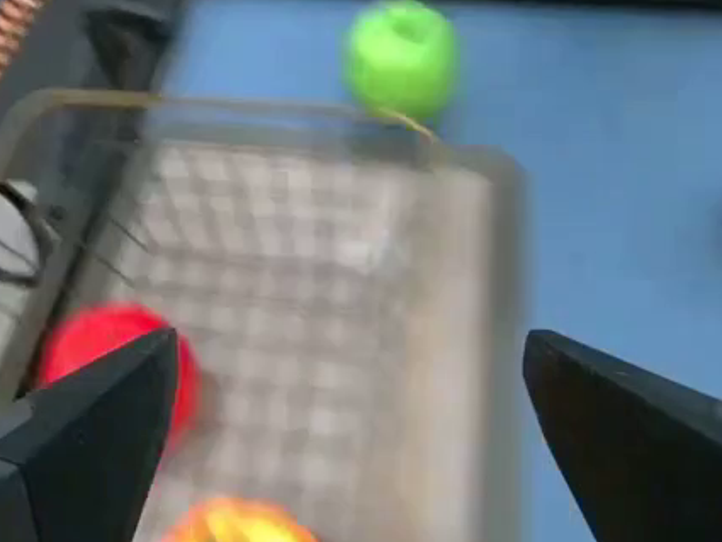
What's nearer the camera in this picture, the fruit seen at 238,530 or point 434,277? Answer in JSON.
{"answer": "fruit seen at 238,530"}
